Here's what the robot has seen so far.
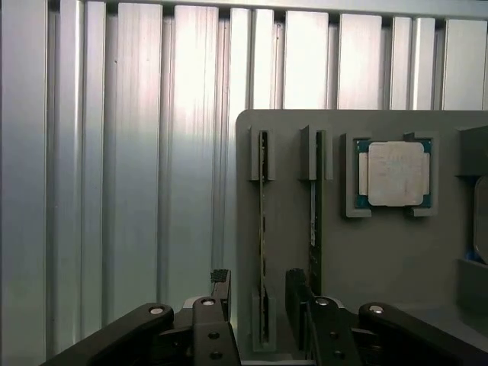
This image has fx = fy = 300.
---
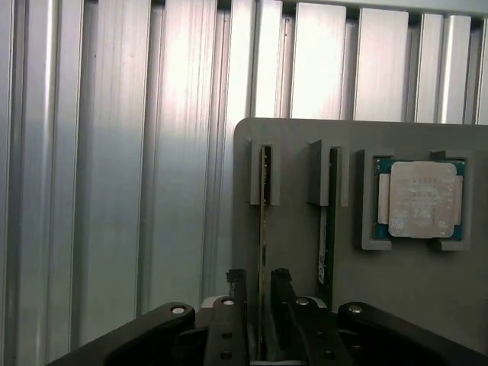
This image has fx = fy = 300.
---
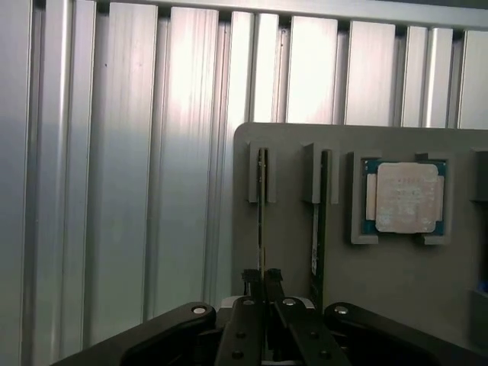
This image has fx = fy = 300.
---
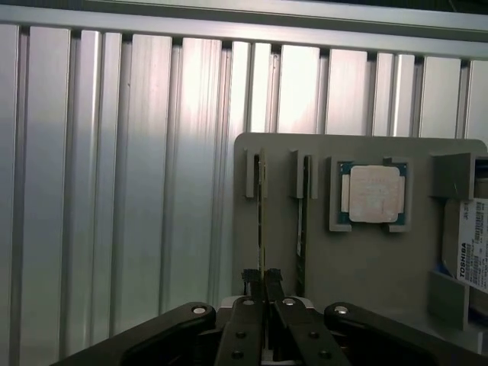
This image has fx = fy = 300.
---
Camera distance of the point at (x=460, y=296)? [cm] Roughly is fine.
In this image, the depth of the point at (x=460, y=296) is roughly 21 cm.
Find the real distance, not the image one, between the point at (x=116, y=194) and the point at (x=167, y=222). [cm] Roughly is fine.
distance from the point at (x=116, y=194) to the point at (x=167, y=222) is roughly 5 cm
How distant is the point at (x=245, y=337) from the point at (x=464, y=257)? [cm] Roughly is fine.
The real-world distance between the point at (x=464, y=257) and the point at (x=245, y=337) is approximately 21 cm.
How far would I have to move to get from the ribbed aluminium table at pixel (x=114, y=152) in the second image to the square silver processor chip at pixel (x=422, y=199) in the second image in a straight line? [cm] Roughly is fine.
The direct distance between the ribbed aluminium table at pixel (x=114, y=152) in the second image and the square silver processor chip at pixel (x=422, y=199) in the second image works out to 18 cm.
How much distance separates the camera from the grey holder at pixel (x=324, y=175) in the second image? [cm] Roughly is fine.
The distance between the lens and the grey holder at pixel (x=324, y=175) in the second image is 16 cm.
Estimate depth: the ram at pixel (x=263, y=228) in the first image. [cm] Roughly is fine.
The estimated depth of the ram at pixel (x=263, y=228) in the first image from the camera is 20 cm.
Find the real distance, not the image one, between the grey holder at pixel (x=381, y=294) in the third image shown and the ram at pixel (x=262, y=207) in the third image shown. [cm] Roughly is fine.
A string stretched from the grey holder at pixel (x=381, y=294) in the third image shown to the ram at pixel (x=262, y=207) in the third image shown would measure 10 cm.
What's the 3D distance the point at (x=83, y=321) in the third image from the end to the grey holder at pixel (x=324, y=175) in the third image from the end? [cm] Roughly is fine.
Measured point to point, the point at (x=83, y=321) in the third image from the end and the grey holder at pixel (x=324, y=175) in the third image from the end are 17 cm apart.
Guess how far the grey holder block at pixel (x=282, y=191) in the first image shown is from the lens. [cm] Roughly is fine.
The camera sees the grey holder block at pixel (x=282, y=191) in the first image shown at a depth of 21 cm.
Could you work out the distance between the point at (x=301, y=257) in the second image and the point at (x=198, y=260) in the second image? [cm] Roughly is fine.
From the point at (x=301, y=257) in the second image to the point at (x=198, y=260) in the second image it is 6 cm.
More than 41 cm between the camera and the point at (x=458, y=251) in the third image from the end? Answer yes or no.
no
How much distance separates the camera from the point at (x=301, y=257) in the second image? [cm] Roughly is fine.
The depth of the point at (x=301, y=257) in the second image is 18 cm.
